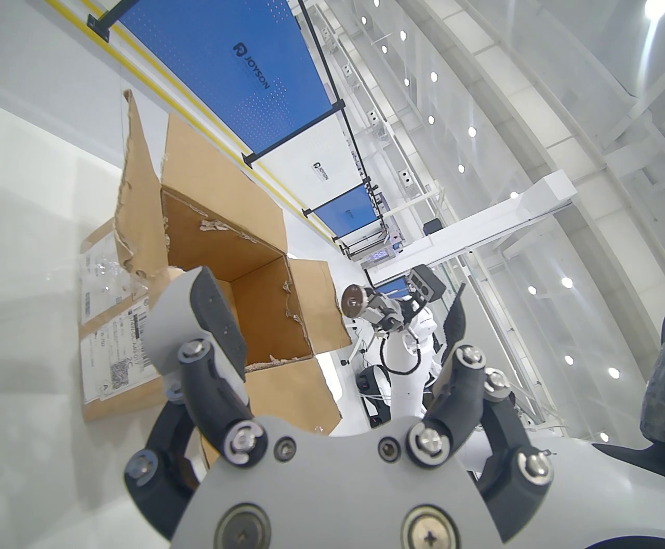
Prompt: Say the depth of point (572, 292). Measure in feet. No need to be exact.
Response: 20ft.

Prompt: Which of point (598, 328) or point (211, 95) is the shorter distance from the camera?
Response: Point (211, 95).

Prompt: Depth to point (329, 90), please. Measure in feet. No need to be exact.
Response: 7ft.

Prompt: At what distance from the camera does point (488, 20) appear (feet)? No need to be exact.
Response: 19ft.

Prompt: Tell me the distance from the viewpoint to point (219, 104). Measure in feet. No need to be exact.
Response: 6ft.

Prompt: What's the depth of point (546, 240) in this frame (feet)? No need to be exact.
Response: 22ft.

